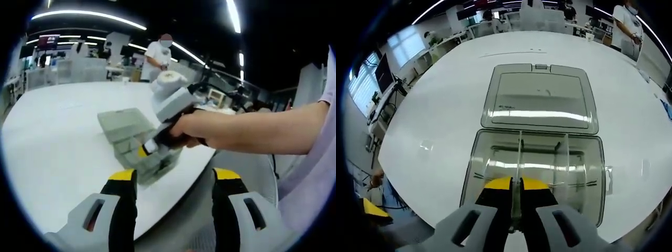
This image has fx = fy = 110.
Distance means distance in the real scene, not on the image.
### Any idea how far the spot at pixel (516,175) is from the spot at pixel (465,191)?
Best guess: 2.9 inches.

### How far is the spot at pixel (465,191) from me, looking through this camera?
I'd estimate 4.0 inches.

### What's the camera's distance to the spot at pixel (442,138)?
Estimated at 7.8 inches.

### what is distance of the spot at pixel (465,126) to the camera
Estimated at 8.1 inches.

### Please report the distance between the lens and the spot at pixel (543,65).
Depth: 6.4 inches.

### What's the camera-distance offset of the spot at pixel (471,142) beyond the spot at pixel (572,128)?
Roughly 2.2 inches.

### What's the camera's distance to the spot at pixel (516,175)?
Close to 5.7 inches.

